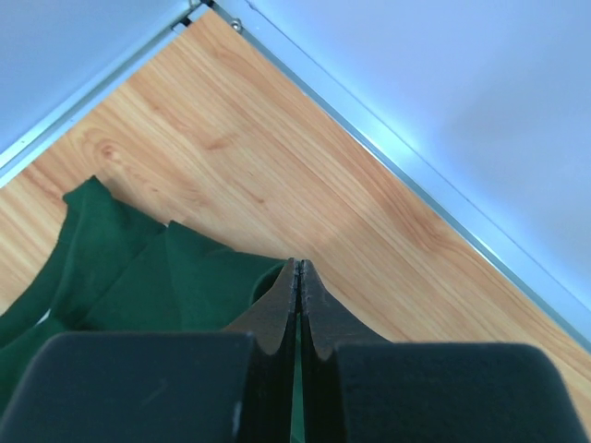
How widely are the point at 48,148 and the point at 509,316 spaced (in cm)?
40.0

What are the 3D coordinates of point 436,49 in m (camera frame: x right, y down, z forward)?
(0.081, -0.105, 0.215)

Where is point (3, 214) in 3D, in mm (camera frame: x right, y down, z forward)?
(-234, -7, 279)

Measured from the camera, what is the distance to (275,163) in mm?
300

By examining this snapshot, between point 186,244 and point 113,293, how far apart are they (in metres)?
0.064

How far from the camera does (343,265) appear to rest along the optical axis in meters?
0.290

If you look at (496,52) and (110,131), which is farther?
(110,131)

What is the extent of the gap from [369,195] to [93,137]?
23.3 centimetres

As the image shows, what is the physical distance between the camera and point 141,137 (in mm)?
297

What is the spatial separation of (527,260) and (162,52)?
1.182ft

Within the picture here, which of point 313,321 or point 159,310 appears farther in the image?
point 159,310

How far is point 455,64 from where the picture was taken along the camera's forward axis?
0.213 m

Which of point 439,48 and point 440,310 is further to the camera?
point 440,310

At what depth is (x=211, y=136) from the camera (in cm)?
30.1

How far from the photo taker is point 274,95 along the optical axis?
0.310m

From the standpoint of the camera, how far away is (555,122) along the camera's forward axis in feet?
0.637

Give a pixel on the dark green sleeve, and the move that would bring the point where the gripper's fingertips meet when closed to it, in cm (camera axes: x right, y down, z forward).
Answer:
(138, 277), offset (-12.3, 2.0, 12.3)

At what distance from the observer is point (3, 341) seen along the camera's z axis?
0.260 metres
